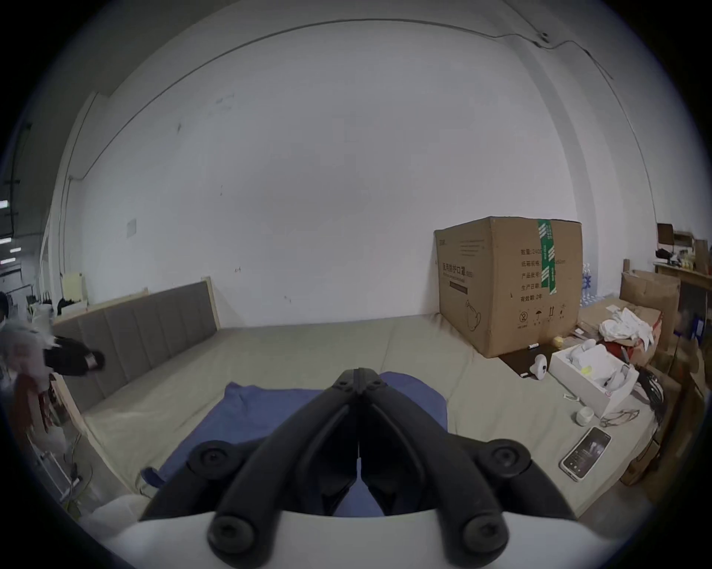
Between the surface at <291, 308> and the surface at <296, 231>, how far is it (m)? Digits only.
0.5
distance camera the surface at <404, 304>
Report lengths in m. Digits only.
1.2
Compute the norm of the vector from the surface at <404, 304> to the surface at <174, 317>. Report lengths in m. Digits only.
1.4
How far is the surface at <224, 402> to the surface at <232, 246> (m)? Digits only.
1.0
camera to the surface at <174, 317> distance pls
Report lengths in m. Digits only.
0.9
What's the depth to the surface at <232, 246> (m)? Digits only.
1.2
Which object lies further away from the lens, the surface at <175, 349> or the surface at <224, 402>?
surface at <175, 349>
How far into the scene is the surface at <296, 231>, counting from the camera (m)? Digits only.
1.2
